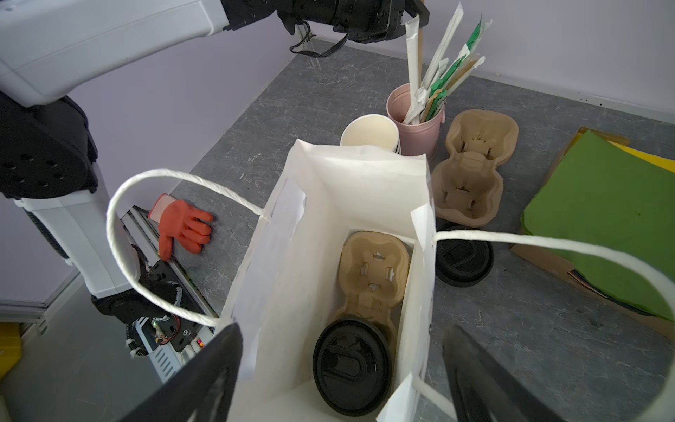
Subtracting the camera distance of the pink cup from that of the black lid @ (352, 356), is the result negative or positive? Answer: negative
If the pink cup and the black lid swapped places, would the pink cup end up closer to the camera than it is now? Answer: yes
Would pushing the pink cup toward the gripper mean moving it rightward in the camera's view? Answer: no
